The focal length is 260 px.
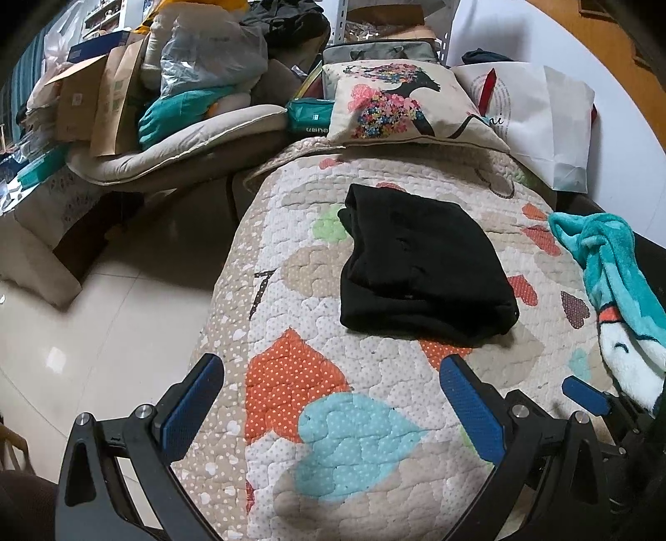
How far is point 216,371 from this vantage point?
10.0cm

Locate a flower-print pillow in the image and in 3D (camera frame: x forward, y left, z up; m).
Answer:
(400, 104), at (0.389, -0.130, 0.330)

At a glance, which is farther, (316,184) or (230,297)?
(316,184)

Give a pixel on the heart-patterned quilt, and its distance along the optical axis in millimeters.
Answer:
(333, 416), 172 millimeters

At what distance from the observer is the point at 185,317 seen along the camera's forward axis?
2.021 ft

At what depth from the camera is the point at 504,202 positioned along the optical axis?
0.438 meters

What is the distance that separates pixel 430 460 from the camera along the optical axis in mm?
146

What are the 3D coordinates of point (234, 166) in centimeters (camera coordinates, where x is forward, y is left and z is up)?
(47.4, 20.4, 23.8)

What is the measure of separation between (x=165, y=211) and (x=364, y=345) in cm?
114.9

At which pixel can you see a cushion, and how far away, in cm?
(167,117), 39.1 cm

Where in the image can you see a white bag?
(541, 125)

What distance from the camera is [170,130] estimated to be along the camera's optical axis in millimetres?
416

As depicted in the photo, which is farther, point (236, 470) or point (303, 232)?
point (303, 232)

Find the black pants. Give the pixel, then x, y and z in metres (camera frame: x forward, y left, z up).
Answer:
[421,266], at (0.222, -0.081, 0.012)

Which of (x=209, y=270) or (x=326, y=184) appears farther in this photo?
(x=209, y=270)

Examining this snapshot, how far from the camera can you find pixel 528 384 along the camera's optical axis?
0.621 ft

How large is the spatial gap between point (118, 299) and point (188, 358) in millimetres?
374

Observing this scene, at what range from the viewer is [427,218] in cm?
26.8

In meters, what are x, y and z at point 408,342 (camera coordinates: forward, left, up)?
(0.222, -0.070, -0.057)

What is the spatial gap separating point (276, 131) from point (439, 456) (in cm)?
59.5

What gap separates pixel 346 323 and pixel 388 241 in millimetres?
87

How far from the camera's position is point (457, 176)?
0.464m

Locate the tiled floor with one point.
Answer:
(83,333)
